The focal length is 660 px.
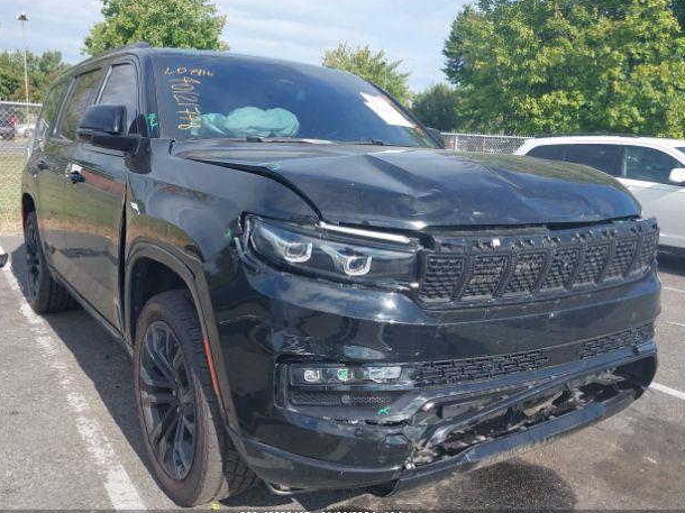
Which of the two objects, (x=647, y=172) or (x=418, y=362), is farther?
(x=647, y=172)

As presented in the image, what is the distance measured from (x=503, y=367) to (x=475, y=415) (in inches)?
7.7

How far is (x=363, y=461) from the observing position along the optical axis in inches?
82.4

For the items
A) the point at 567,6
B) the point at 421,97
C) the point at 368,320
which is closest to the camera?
the point at 368,320

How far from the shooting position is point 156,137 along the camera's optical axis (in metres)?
3.07

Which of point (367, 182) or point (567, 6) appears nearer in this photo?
point (367, 182)

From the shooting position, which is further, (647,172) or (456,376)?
(647,172)

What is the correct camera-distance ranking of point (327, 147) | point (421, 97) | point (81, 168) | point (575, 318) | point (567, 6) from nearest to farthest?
point (575, 318) < point (327, 147) < point (81, 168) < point (567, 6) < point (421, 97)

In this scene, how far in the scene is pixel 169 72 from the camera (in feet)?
11.1

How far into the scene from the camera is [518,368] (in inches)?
92.2

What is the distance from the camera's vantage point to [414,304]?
6.95 ft

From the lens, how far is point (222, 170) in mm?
2447

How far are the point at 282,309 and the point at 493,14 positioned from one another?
24175 mm

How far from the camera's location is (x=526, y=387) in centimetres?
236

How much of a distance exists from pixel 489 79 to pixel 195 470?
76.2 ft

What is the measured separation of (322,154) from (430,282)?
35.5 inches

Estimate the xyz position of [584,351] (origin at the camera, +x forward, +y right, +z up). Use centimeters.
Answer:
(254, 93, -37)

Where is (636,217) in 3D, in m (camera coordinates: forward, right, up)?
(2.81, 1.25, 0.17)

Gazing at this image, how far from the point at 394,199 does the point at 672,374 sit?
134 inches

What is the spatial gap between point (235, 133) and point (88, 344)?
7.97 feet

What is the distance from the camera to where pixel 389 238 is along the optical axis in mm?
2132

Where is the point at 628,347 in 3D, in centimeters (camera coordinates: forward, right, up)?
(276, 119, -38)

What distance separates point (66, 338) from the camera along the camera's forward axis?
4964 millimetres
